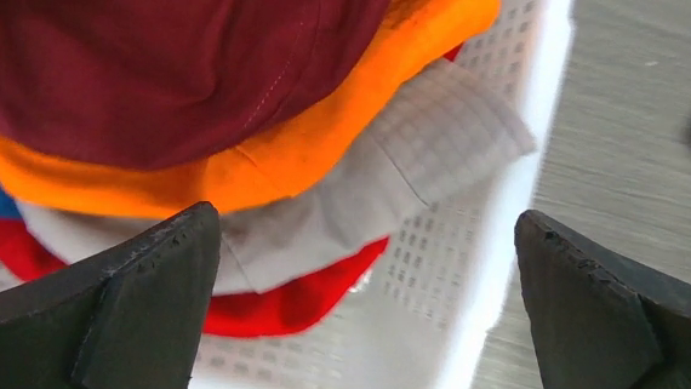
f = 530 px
Identify the direction, left or right, in which the maroon hat seen at [136, 4] must move to be horizontally centred in the picture. Right
To get the white basket seen at [360, 382] over to the maroon hat seen at [136, 4], would it have to go right or left in the image? Left
Starting at the maroon hat seen at [136, 4] in the picture, would you move down or up to reach the white basket seen at [360, 382]? Down
